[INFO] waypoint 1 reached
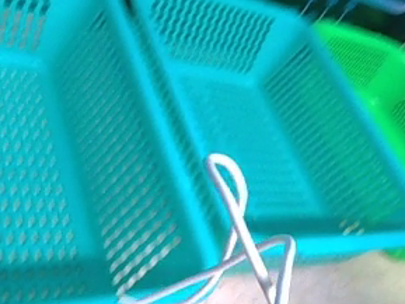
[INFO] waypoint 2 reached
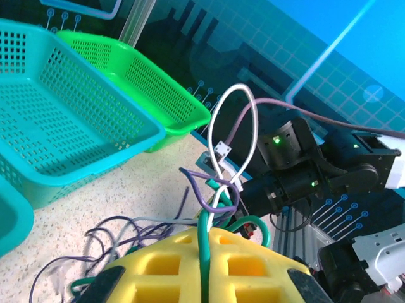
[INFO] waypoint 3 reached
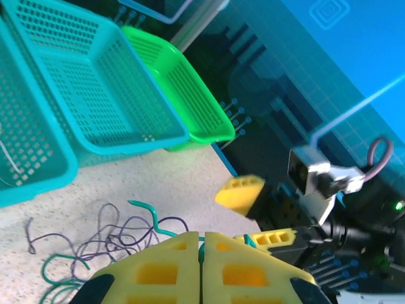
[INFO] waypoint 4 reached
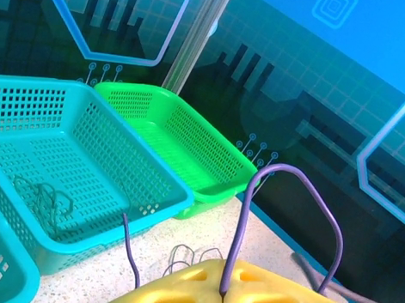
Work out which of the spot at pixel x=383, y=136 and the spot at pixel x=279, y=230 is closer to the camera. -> The spot at pixel x=383, y=136
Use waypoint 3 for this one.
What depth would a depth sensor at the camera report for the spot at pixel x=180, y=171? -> 64.7 centimetres
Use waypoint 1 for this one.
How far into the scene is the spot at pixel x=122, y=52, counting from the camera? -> 47.9 centimetres
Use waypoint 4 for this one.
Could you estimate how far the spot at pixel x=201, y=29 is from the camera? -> 85.4 centimetres
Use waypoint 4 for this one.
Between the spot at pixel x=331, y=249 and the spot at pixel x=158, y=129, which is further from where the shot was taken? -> The spot at pixel x=158, y=129
